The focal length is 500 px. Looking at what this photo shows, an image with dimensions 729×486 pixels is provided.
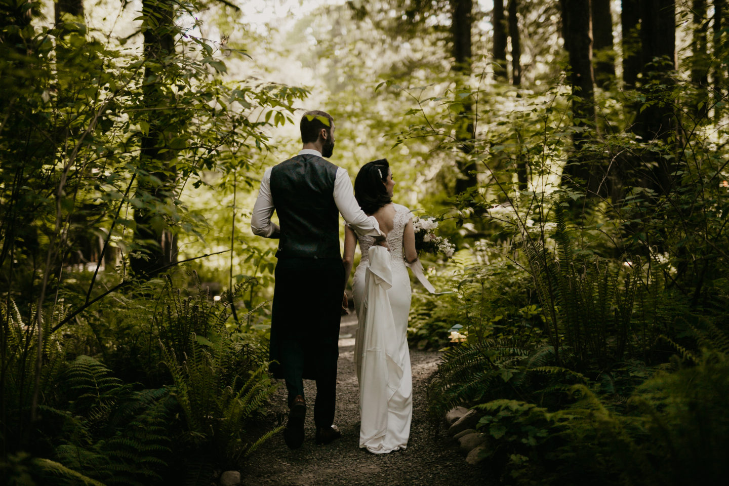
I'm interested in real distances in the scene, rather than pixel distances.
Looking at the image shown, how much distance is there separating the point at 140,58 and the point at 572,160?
407 cm

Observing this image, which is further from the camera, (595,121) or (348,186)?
(595,121)

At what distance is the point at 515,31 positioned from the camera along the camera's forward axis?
534 inches

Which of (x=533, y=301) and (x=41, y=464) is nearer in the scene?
(x=41, y=464)

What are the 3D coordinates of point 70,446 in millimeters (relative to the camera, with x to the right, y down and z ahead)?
(-1701, 1179, 2893)

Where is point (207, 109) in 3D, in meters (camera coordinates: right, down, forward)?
(-1.27, -1.09, 4.05)

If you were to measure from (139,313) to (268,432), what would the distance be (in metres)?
1.76

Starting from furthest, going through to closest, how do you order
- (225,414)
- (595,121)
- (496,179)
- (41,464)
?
(595,121), (496,179), (225,414), (41,464)

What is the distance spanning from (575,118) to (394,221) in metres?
1.87

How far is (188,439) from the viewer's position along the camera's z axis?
3.33 metres

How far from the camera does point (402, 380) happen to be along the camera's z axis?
4.22 metres

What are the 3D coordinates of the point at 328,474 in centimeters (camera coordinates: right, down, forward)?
(-26, 168, 363)

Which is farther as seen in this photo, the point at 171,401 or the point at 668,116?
the point at 668,116

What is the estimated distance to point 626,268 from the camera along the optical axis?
4.60 meters

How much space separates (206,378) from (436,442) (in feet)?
6.38

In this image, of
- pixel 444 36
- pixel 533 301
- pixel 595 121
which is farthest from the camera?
pixel 444 36

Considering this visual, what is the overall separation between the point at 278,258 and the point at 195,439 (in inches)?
57.6

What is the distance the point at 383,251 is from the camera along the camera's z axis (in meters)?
4.36

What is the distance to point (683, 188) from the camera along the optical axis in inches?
157

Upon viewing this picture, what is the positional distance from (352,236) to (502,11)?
10.9 m

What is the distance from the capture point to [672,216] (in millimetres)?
4484

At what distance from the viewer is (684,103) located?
4.59 meters

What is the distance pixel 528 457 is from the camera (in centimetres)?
310
